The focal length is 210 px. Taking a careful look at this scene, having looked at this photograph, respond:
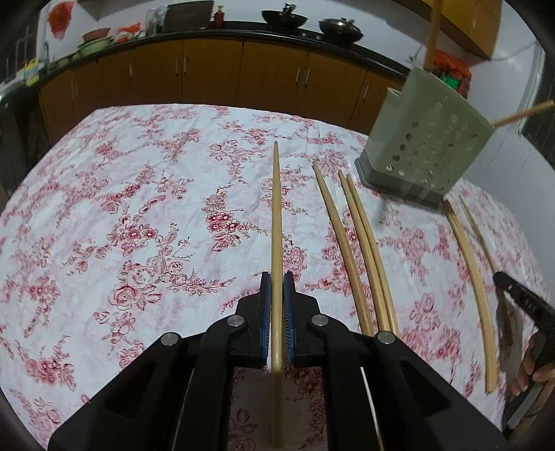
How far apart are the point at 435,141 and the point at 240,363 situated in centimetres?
23.6

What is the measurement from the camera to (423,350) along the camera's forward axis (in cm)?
10.9

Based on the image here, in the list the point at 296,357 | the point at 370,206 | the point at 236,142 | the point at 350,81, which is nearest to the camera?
the point at 296,357

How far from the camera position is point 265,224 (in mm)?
157

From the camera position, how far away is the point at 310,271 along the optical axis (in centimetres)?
13.9

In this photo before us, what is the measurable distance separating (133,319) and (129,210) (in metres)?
0.087

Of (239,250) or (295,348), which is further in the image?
(239,250)

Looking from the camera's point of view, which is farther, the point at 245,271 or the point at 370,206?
the point at 370,206

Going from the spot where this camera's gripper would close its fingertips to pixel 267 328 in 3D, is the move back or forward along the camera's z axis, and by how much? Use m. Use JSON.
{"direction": "back", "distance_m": 0.055}

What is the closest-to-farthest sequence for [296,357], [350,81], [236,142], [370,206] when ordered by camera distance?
[296,357] < [370,206] < [236,142] < [350,81]

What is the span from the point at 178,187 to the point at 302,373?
163 mm

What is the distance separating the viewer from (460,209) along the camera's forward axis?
252 mm

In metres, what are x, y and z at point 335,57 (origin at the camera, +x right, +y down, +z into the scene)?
(0.338, -0.963, 0.912)

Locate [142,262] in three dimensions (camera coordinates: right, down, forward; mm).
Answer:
(-87, 24, 118)

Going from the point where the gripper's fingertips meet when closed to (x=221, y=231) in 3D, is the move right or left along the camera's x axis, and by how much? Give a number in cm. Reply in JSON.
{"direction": "left", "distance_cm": 3.9}

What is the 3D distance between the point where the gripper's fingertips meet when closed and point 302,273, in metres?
0.018

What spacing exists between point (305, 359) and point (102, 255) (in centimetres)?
14.2

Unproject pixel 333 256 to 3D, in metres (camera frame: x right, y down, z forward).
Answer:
(0.041, 0.023, 0.150)

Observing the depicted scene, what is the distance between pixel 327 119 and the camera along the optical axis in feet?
4.069

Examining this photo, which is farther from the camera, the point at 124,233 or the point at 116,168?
the point at 116,168

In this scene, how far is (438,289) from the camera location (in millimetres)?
146

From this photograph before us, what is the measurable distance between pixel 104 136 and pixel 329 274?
0.312m

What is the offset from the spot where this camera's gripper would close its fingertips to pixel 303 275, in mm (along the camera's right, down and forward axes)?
(17, -2, 5)

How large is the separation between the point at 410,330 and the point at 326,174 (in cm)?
16.7

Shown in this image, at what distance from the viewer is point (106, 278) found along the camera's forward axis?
0.339 ft

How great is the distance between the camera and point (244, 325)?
7.4cm

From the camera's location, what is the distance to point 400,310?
129 millimetres
